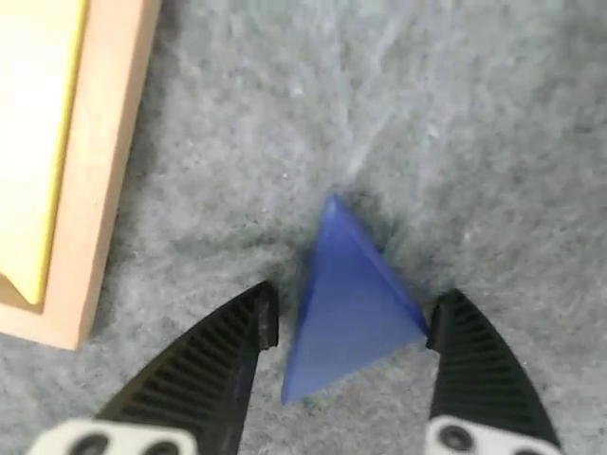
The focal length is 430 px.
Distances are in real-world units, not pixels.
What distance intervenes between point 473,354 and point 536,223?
3.9cm

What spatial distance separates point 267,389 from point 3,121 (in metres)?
0.099

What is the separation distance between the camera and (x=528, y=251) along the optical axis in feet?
0.370

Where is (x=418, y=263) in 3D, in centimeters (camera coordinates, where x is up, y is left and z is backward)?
(-0.9, -2.8, -11.4)

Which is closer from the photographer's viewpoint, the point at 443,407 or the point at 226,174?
the point at 443,407

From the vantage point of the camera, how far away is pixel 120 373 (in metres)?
0.130

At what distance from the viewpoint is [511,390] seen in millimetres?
86

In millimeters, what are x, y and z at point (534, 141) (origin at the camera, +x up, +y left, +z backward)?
(20, -52, -100)

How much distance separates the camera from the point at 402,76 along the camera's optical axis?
0.094 meters

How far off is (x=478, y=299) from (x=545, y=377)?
0.039m

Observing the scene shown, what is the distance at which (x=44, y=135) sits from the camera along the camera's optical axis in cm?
9.0

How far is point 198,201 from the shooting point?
10.7cm

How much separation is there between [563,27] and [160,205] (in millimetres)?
99

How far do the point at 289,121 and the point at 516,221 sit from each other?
0.062 meters

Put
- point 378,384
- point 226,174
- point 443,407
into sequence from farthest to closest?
point 378,384 → point 226,174 → point 443,407

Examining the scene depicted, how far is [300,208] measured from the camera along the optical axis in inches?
4.23

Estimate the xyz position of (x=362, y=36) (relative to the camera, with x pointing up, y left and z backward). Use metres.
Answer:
(0.040, -0.010, -0.090)

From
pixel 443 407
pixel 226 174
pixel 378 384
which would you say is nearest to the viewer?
pixel 443 407

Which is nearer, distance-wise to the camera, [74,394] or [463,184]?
[463,184]

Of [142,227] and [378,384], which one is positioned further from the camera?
[378,384]

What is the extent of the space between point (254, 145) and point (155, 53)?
1.11 inches

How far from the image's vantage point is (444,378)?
0.292 ft

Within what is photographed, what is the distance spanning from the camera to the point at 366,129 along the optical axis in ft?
0.324
